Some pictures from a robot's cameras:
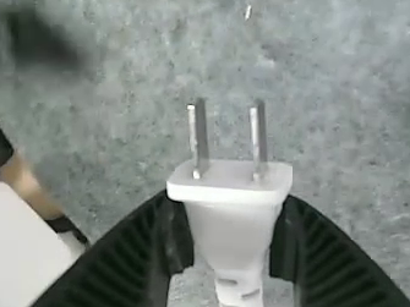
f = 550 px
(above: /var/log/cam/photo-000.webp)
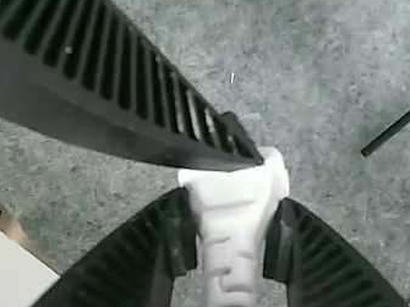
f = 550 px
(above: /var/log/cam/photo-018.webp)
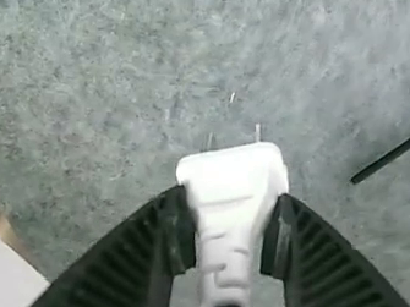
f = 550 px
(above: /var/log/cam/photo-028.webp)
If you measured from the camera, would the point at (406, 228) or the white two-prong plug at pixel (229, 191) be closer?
white two-prong plug at pixel (229, 191)

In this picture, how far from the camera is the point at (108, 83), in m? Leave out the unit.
0.233

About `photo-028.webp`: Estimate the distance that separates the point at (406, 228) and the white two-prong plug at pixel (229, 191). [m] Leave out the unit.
0.174

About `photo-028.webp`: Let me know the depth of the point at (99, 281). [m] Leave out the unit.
0.099

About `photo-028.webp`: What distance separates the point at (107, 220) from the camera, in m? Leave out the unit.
0.250

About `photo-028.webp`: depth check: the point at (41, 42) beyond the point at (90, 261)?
yes

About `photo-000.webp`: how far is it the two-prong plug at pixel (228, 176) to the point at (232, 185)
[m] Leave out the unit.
0.004

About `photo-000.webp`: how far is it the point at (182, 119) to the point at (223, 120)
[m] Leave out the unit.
0.015

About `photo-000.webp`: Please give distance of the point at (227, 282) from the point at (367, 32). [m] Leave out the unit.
0.098

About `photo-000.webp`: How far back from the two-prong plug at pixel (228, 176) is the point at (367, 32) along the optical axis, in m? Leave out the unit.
0.058

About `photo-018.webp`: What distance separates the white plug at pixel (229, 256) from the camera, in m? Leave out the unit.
0.119

